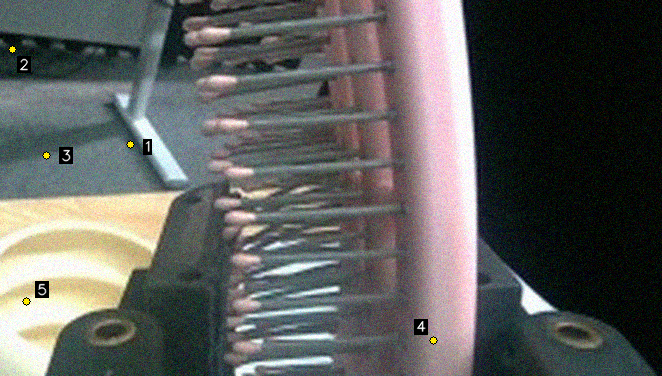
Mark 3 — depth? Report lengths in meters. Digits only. 1.54
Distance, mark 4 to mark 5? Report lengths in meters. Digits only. 0.24
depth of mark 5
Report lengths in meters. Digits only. 0.26
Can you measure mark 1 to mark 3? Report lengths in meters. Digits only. 0.27
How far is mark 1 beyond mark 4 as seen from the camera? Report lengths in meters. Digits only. 1.69
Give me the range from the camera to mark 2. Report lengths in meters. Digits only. 1.97
